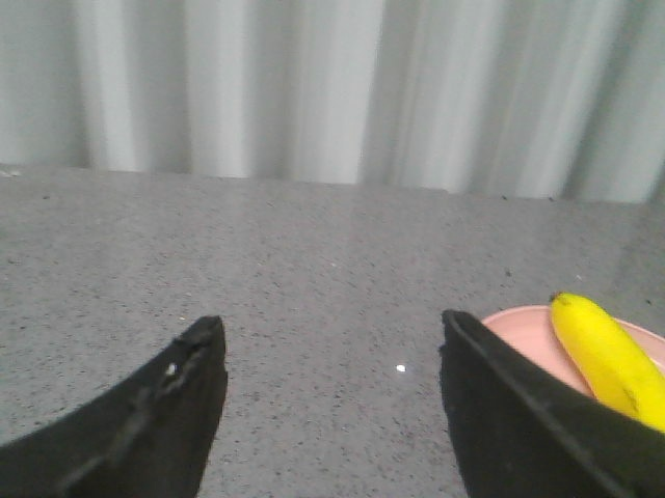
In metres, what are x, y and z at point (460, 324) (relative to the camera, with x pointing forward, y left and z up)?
(0.110, -0.027, -0.021)

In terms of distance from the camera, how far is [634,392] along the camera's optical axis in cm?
33.9

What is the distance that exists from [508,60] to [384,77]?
5.89 inches

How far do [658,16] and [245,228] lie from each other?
1.734ft

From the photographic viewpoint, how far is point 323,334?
424mm

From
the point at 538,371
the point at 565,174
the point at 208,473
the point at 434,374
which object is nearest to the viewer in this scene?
the point at 538,371

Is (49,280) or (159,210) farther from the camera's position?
(159,210)

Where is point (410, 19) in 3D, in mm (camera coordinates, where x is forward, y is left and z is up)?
(598, -90, 243)

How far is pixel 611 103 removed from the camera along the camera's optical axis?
2.127ft

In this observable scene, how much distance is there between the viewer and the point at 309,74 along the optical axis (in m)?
0.63

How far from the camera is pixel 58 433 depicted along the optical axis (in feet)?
0.22

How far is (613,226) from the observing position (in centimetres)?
64.5

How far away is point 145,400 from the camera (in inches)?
2.99

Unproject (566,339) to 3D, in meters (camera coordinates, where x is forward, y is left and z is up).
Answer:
(0.400, -0.181, -0.086)

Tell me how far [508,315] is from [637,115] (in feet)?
1.31

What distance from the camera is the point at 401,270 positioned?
51.9 cm

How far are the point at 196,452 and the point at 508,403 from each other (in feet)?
0.19

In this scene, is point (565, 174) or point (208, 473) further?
point (565, 174)

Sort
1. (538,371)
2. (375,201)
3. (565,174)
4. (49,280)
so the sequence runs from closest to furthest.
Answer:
(538,371)
(49,280)
(375,201)
(565,174)

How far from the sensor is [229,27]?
1.982 feet

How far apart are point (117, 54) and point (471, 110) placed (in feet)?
1.44

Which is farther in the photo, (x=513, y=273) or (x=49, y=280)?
(x=513, y=273)

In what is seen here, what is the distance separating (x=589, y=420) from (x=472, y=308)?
0.41 m
